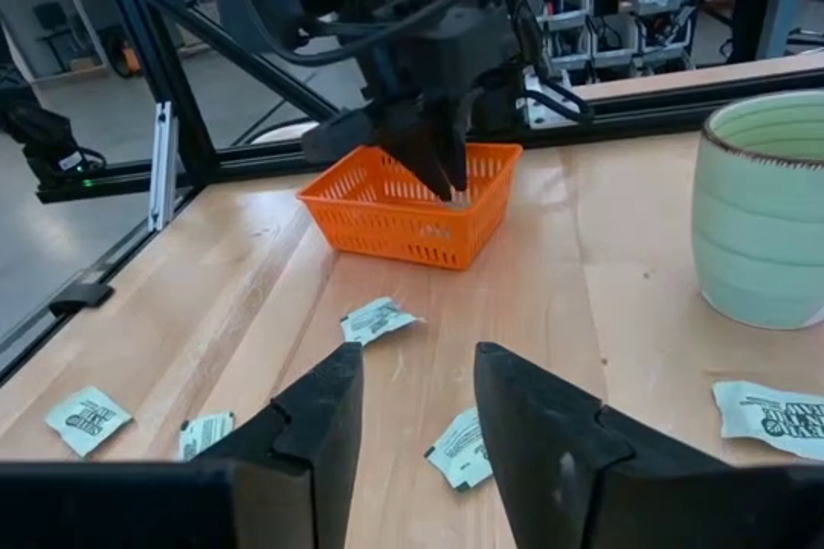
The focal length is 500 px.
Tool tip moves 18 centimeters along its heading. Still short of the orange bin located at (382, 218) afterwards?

yes

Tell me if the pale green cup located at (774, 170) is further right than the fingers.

yes

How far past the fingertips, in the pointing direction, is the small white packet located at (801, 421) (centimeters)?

The remaining forward travel before the fingers are even with the small white packet located at (801, 421) is 8.6 centimeters.

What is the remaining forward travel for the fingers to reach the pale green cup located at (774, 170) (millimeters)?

The approach-axis offset between the TCP and the pale green cup located at (774, 170) is 117 millimeters.

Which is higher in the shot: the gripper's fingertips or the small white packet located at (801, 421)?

The gripper's fingertips are higher in the shot.

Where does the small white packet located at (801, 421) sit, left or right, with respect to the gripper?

The side of the gripper that the small white packet located at (801, 421) is on is the right.

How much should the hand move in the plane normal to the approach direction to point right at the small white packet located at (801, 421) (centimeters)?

The in-plane displacement from the gripper axis to the small white packet located at (801, 421) amounts to 18.2 centimeters right and 8.1 centimeters down.

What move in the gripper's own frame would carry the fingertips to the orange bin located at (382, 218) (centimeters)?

Using the gripper's own axes, the move from the fingertips to the orange bin located at (382, 218) is 0.1 centimeters left, 3.3 centimeters down and 26.3 centimeters forward.

